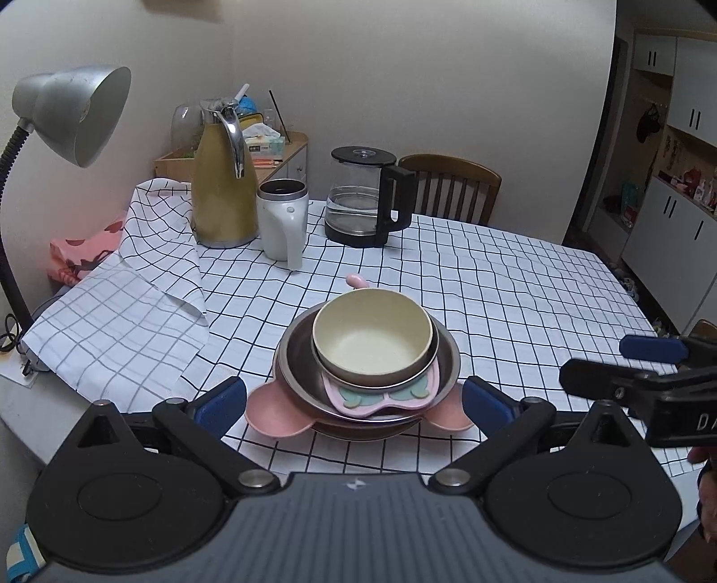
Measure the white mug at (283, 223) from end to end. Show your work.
Physical span ≈ 15.3 cm
Edges: (283, 178), (283, 262)
Span in pixels = 262 - 178 = 84 px
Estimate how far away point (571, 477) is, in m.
0.051
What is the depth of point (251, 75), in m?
1.128
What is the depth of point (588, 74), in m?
0.930
